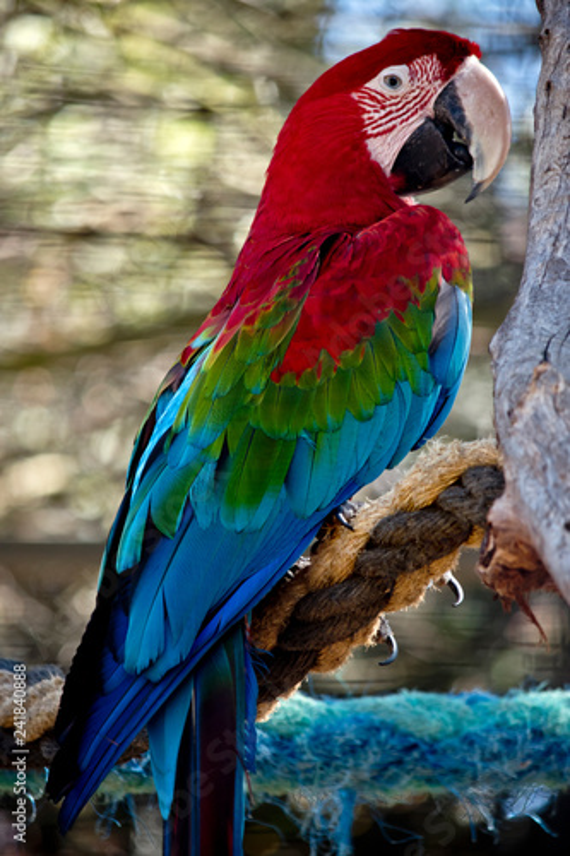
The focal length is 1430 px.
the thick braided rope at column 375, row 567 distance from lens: 34.1 in
